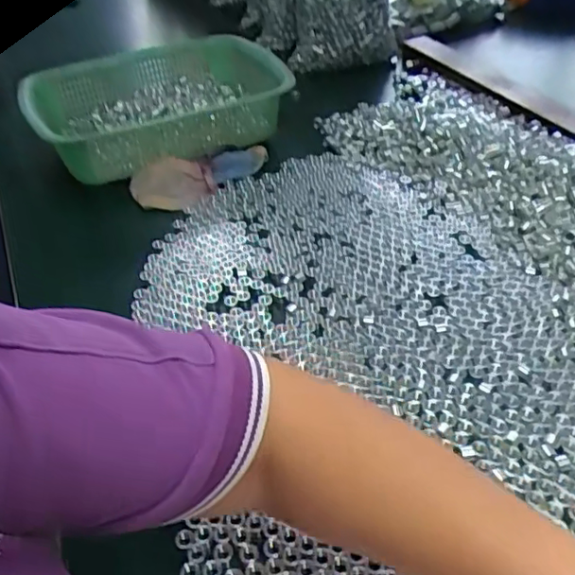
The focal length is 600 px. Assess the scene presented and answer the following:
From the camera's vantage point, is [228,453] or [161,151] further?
[161,151]

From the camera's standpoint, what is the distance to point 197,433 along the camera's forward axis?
0.263m

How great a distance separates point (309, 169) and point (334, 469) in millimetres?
490

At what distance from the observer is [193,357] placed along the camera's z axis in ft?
0.918

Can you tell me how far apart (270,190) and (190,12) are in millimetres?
907

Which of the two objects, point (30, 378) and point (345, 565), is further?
point (345, 565)

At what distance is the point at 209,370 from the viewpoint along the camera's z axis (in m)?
0.281

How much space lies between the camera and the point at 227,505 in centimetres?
31.2

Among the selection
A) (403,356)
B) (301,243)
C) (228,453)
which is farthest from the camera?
(301,243)

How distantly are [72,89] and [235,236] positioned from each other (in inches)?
13.46

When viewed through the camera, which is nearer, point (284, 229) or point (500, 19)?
point (284, 229)

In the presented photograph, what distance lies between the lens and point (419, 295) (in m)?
0.541

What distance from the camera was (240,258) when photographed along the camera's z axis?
593mm

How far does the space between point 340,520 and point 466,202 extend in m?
0.436

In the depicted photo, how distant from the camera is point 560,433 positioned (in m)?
0.422

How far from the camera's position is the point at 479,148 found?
667 millimetres

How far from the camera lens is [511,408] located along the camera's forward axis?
44.3cm

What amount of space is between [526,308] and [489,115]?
36.0cm

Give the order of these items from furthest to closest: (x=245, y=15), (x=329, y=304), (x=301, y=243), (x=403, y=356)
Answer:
(x=245, y=15)
(x=301, y=243)
(x=329, y=304)
(x=403, y=356)

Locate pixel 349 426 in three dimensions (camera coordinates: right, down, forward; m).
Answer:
(0.030, 0.068, 0.295)

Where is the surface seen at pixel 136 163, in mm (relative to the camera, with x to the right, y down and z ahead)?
(-166, -137, 666)

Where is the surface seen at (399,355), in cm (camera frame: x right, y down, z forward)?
(9.0, 5.4, 48.7)
